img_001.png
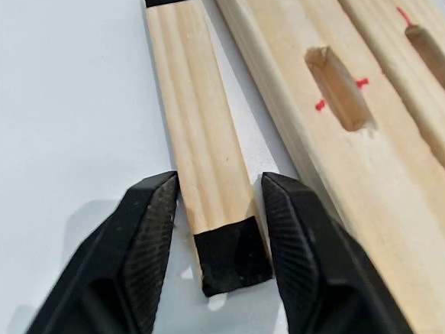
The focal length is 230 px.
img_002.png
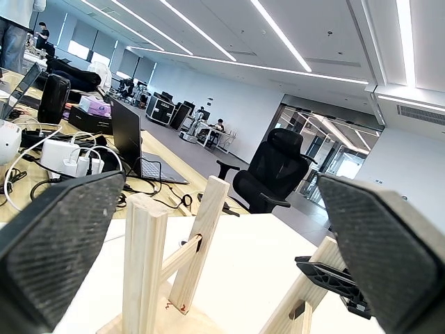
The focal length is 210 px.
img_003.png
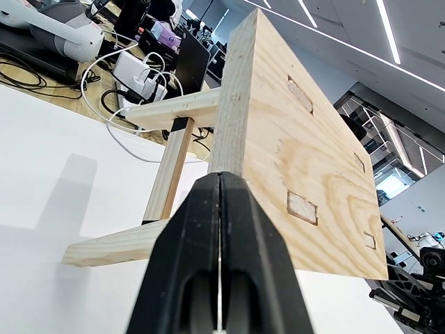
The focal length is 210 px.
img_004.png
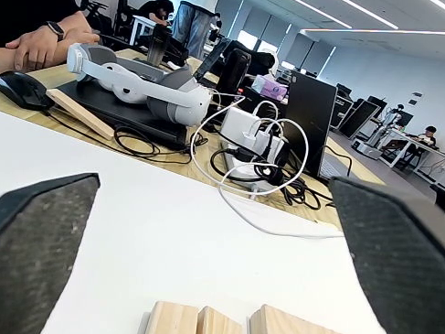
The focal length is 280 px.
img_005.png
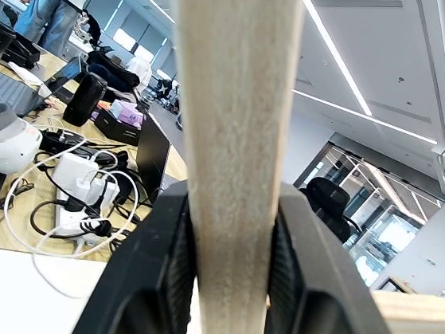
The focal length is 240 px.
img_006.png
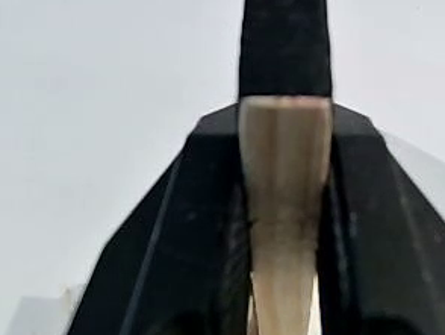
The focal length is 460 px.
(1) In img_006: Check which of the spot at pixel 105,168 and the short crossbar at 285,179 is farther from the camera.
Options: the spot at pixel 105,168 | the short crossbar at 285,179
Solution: the spot at pixel 105,168
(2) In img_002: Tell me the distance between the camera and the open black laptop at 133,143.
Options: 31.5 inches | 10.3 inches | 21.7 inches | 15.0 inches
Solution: 31.5 inches
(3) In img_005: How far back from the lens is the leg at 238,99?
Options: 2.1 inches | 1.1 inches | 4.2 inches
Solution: 2.1 inches
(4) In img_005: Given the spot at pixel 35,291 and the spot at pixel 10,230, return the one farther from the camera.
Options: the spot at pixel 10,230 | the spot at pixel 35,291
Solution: the spot at pixel 10,230
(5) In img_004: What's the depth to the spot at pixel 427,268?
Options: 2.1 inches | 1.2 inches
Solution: 2.1 inches
